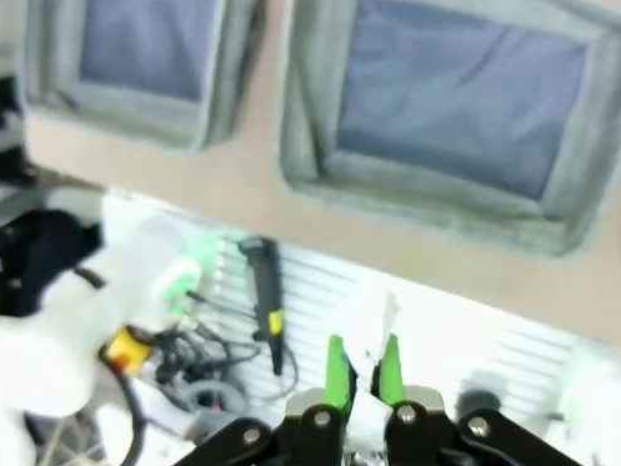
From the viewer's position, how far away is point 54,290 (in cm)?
58.3

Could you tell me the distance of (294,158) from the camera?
1.336ft

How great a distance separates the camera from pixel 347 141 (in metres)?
0.45

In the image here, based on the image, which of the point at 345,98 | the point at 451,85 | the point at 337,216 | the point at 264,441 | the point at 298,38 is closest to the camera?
the point at 264,441

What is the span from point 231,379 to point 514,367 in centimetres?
53.2

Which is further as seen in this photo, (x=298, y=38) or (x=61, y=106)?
(x=61, y=106)

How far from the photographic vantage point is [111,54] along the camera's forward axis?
0.50 meters

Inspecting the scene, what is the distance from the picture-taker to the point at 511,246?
36.4 centimetres

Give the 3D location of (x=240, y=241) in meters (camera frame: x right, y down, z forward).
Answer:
(-0.108, 0.013, 0.698)

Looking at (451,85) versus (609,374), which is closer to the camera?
(451,85)

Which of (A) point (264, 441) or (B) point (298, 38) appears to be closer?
(A) point (264, 441)

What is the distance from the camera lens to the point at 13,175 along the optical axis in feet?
5.57

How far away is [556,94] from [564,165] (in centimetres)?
6.7

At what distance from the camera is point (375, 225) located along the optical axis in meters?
0.48

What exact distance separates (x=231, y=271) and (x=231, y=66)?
16.05 inches

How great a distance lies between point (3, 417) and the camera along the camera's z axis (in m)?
0.44

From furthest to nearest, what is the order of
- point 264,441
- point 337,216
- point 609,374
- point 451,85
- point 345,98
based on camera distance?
point 609,374 > point 337,216 > point 345,98 > point 451,85 > point 264,441

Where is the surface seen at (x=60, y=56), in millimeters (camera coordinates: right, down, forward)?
(-327, -230, 502)

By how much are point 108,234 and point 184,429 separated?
0.48 m

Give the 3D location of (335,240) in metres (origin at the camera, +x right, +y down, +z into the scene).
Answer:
(0.027, 0.008, 0.499)

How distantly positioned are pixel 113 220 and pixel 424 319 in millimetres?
573

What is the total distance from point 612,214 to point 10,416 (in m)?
0.73

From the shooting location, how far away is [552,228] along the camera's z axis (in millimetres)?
379
